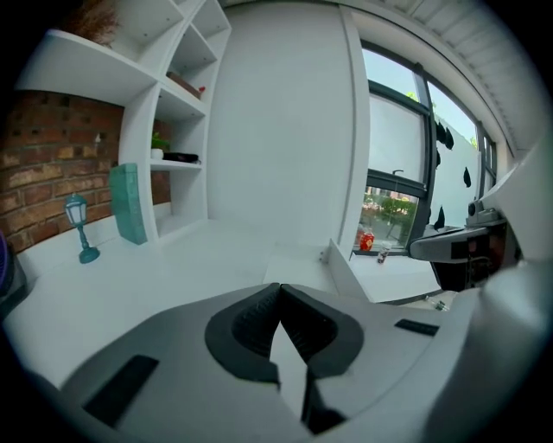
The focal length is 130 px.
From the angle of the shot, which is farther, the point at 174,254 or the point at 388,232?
the point at 388,232

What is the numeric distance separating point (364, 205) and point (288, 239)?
787 mm

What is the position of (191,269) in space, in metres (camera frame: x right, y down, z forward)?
(-0.199, 0.113, 0.255)

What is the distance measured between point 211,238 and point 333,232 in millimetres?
635

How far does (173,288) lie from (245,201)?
21.27 inches

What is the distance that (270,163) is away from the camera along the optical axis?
24.71 inches

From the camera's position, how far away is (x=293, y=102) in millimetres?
537

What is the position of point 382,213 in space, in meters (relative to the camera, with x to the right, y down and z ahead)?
(0.950, -0.064, 1.012)

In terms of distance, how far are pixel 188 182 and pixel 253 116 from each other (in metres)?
0.460

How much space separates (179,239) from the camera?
0.377 meters

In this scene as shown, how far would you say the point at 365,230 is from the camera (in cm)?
107.3

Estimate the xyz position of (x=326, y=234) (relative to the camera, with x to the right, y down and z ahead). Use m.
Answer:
(0.278, 0.086, 0.735)

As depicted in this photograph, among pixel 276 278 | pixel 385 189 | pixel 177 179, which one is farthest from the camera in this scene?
pixel 385 189

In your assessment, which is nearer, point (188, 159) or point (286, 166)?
point (188, 159)

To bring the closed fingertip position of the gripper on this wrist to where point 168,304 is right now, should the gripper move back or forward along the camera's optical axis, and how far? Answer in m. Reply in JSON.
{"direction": "forward", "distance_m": 0.046}

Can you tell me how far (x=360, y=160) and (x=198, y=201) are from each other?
85.9cm

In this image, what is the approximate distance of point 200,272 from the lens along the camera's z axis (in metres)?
0.253

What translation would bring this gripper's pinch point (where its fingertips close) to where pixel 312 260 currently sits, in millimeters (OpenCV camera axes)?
(141, 123, 444)

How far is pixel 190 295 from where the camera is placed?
0.619 ft

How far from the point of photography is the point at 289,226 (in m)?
0.718

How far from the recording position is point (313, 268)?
19.85 inches

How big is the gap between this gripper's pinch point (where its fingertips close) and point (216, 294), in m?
0.174

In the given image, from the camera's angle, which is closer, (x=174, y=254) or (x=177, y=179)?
(x=174, y=254)

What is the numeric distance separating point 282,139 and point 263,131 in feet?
0.350

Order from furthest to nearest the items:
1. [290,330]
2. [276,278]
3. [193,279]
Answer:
[276,278] > [193,279] > [290,330]

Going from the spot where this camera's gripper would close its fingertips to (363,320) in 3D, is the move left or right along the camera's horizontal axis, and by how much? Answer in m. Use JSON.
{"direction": "right", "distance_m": 0.032}

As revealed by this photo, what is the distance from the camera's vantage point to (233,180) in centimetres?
64.9
